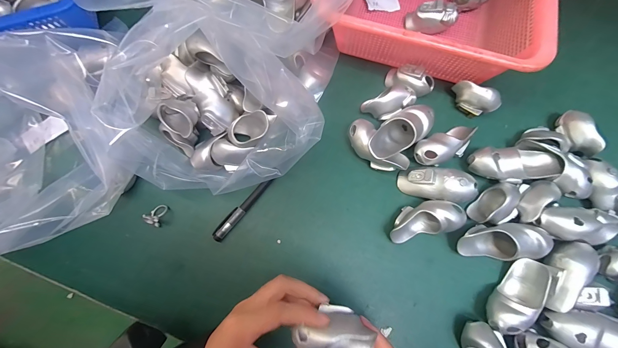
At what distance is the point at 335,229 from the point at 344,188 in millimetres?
50

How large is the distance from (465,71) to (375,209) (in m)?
0.203

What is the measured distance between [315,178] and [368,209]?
0.242ft

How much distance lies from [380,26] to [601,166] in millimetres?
290

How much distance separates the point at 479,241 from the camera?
0.994 feet

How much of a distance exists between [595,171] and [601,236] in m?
0.077

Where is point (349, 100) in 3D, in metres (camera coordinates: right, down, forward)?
(0.054, -0.097, 0.363)

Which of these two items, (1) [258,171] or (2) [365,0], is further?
(2) [365,0]

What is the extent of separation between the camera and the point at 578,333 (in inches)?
10.06

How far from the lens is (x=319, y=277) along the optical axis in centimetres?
30.3

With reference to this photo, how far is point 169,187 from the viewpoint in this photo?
11.68 inches

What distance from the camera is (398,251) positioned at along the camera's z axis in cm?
30.6

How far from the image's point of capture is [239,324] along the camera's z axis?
0.201 meters

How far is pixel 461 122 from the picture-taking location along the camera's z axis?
35.7 cm

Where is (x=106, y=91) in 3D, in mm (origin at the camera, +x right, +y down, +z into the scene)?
(-190, -77, 256)

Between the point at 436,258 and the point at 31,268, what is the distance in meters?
0.427

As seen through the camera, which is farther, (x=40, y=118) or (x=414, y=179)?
(x=40, y=118)

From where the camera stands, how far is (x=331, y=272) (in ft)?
1.002

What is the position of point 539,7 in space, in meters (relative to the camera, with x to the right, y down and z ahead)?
(0.248, -0.180, 0.295)

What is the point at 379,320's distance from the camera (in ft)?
0.949

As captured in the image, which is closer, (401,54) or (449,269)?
(449,269)
